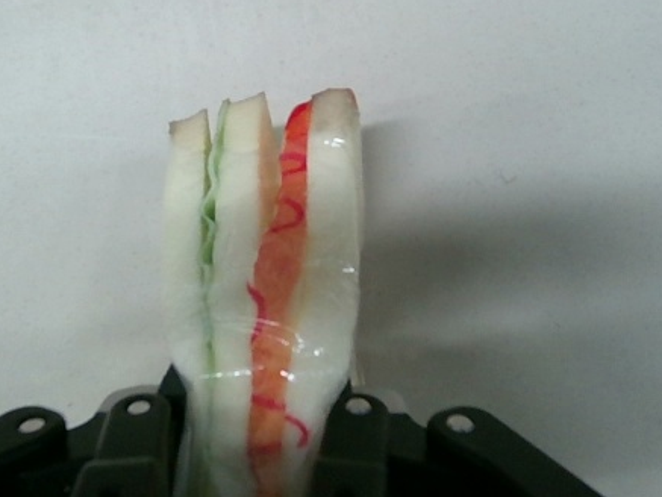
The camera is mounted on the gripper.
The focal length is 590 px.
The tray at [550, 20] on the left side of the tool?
no
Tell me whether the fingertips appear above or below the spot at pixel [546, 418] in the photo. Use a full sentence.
In the photo, the fingertips are above the spot at pixel [546, 418].
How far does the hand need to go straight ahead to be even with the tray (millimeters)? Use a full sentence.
The fingertips would draw level with the tray after a forward move of 57 mm.
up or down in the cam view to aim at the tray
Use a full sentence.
In the wrist camera image, pointing straight at the tray requires the gripper to move up.
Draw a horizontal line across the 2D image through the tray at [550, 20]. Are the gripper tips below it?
Yes.
